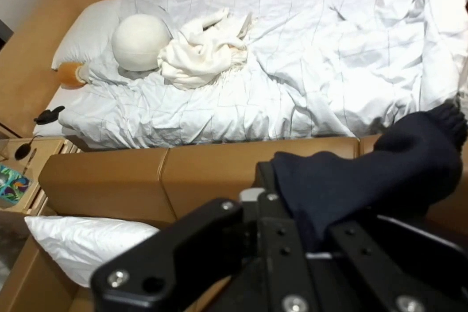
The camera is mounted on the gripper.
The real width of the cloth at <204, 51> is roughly 49 cm.
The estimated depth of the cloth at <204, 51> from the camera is 152 cm.
